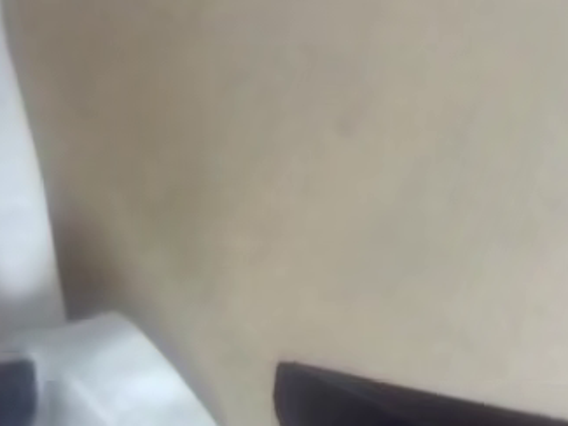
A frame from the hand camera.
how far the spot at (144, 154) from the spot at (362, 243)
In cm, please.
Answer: 5.5 cm.
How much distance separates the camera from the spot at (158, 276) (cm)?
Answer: 13.5 cm.
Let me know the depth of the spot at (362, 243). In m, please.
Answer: 0.137 m.
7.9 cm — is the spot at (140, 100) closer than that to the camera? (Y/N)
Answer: N.
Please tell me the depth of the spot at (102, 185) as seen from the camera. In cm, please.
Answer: 13.8 cm.
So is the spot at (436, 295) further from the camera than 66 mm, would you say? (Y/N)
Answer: Y.
